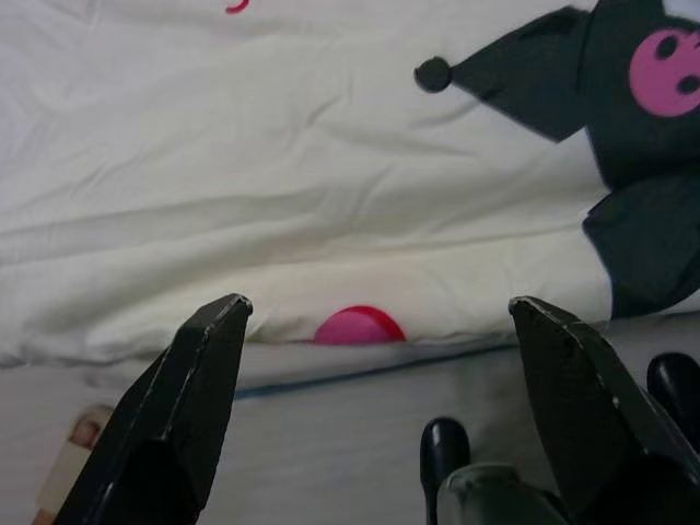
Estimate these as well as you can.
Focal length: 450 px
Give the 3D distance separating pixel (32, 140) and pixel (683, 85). Roughly 0.417 metres
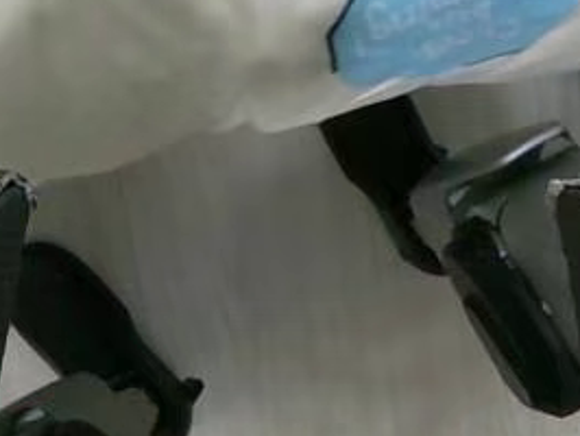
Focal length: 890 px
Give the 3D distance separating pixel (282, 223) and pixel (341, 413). Roughly 0.169 metres
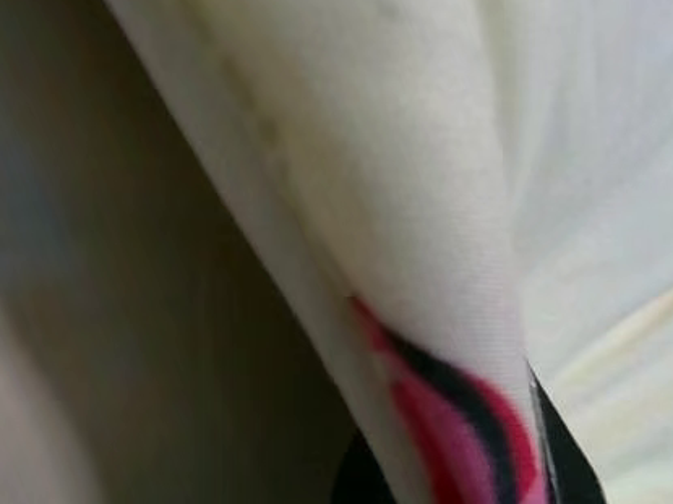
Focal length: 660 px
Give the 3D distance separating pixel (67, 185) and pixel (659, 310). Roughly 0.114 metres
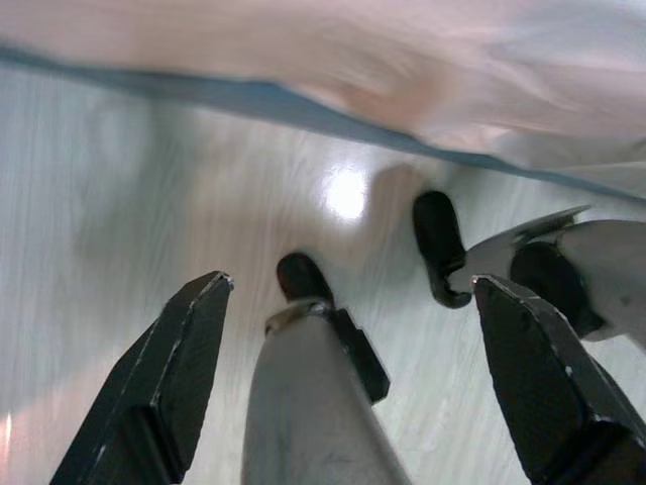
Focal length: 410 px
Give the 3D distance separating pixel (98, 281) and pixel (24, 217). Roughly 0.129 metres
